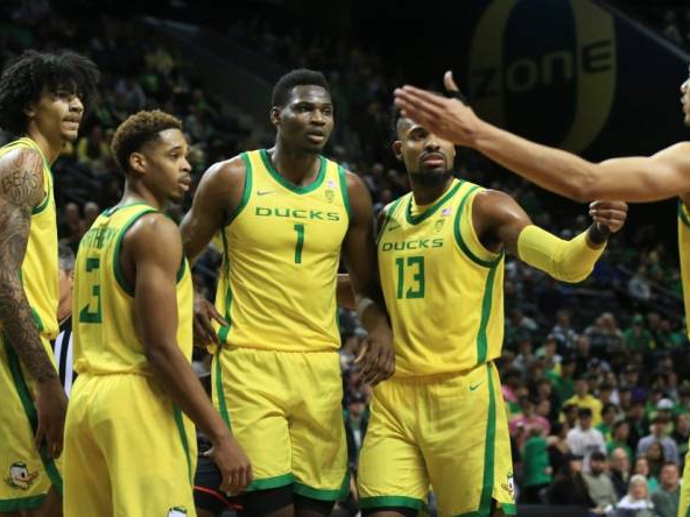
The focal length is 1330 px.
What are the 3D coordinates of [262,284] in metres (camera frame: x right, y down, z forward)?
(-0.36, 0.11, 5.77)

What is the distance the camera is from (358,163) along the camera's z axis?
74.1 ft

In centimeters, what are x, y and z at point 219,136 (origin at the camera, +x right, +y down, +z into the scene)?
(-191, -186, 2040)

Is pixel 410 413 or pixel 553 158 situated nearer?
pixel 553 158

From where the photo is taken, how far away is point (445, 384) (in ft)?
19.3

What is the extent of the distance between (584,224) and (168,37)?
8.28 m

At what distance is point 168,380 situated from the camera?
4738 millimetres

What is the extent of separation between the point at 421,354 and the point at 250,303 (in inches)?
31.3

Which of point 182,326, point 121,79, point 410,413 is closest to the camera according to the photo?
point 182,326

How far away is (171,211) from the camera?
1531cm

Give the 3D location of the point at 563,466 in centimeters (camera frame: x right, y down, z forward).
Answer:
(224, 214, 1360)

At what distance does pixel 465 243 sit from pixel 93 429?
1982 mm

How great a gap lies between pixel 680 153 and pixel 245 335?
7.29 ft

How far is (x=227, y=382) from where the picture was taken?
225 inches

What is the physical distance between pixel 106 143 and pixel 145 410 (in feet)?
42.6

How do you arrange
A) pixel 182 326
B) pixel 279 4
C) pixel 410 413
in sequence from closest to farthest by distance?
pixel 182 326 < pixel 410 413 < pixel 279 4

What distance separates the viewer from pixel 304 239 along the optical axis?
228 inches

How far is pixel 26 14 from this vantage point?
70.6 feet

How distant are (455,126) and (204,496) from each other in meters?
2.55

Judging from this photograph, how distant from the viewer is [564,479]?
13.4 metres

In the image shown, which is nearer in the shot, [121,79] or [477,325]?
[477,325]

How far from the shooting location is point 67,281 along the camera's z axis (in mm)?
6541

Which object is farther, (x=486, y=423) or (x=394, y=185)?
(x=394, y=185)
